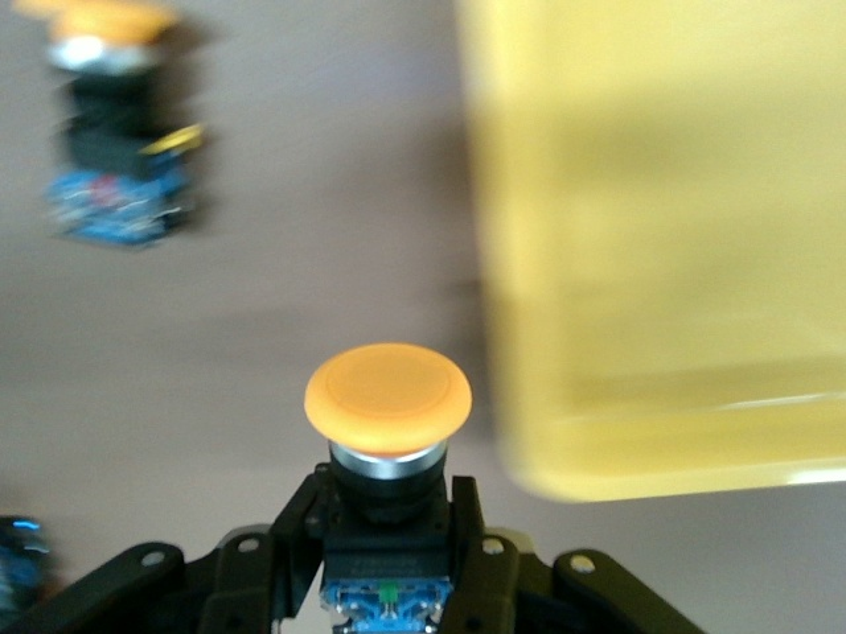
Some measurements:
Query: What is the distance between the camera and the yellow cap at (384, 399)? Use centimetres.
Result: 12.0 cm.
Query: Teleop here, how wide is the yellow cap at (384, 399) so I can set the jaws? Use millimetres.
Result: 40 mm.
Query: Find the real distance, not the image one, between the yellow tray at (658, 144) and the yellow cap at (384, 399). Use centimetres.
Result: 14.7 cm.
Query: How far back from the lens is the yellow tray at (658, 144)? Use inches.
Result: 7.5 in.
